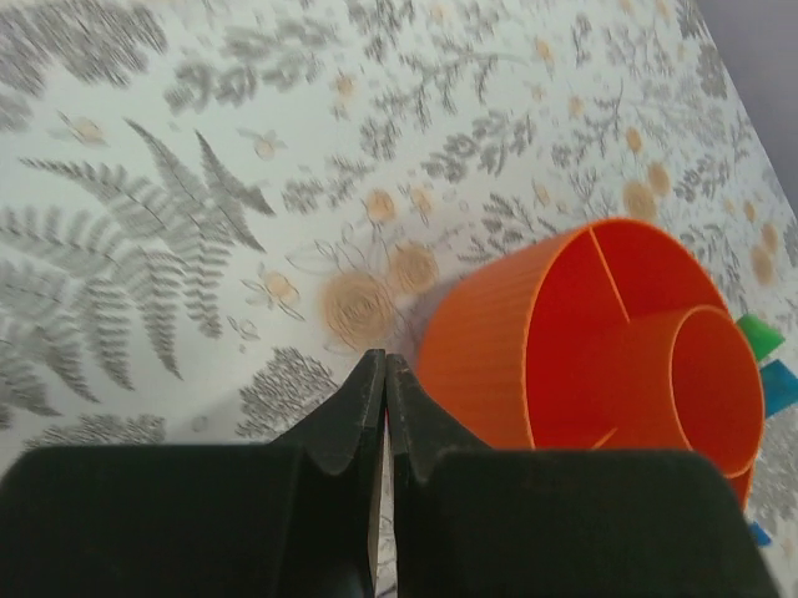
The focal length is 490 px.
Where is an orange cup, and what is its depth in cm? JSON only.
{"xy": [499, 338], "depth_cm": 17.9}
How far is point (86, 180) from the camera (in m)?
0.197
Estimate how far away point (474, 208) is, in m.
0.296
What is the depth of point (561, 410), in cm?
20.3
